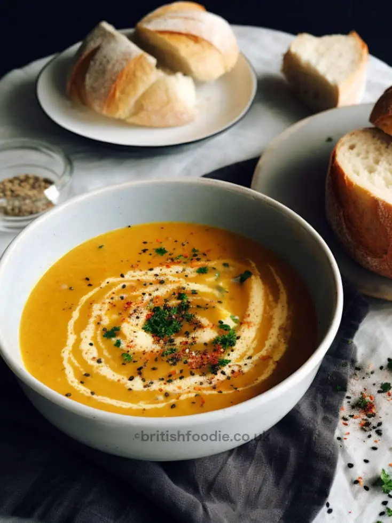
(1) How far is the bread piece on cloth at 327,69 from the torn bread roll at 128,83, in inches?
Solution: Roughly 7.0 in in a straight line.
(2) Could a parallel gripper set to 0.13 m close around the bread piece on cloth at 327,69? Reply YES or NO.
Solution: YES
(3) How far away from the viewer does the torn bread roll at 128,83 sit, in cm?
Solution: I'd say 73.7 cm.
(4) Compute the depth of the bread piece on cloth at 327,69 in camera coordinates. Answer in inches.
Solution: I'd say 31.7 in.
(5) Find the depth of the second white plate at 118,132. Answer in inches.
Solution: Estimated at 30.0 in.
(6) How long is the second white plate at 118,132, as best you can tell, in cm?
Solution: 17.2 cm end to end.
